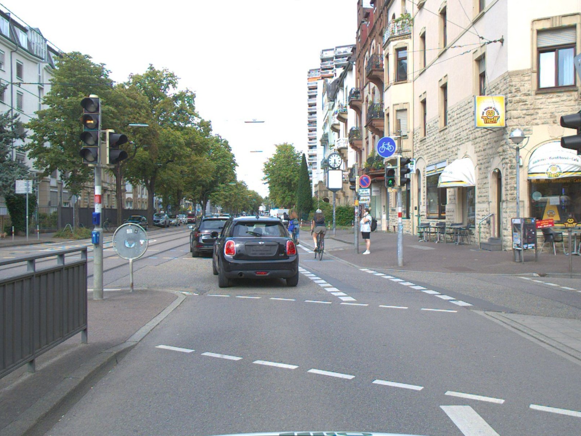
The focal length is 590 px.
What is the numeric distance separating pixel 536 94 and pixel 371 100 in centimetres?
2934

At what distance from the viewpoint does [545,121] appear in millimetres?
19458

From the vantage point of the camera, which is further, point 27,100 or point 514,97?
point 27,100

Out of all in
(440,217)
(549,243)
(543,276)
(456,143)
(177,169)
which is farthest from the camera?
(177,169)

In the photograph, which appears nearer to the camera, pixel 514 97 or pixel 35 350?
pixel 35 350

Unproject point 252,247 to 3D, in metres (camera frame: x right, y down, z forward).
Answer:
(-0.75, 0.55, 11.55)

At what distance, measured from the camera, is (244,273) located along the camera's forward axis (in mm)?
11587

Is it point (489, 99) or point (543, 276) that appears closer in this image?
point (543, 276)

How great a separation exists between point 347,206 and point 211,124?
19.7 metres

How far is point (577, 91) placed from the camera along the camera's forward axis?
18976mm

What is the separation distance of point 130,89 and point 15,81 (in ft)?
36.5

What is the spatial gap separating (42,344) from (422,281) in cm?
957

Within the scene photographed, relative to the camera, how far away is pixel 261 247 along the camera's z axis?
1166 centimetres

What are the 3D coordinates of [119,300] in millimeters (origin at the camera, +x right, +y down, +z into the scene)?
(-2941, 1356, 10111)

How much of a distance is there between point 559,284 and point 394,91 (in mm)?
23707

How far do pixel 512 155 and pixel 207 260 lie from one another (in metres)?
10.8

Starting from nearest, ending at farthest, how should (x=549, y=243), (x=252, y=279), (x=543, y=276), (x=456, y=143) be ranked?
1. (x=252, y=279)
2. (x=543, y=276)
3. (x=549, y=243)
4. (x=456, y=143)

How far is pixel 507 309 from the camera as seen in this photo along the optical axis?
957 centimetres

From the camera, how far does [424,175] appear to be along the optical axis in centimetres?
3145

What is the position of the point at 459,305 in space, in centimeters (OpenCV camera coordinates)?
(284, 141, 986)

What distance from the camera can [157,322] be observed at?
8199 mm

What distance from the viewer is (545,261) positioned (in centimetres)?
1688

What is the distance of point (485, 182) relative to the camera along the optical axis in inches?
876
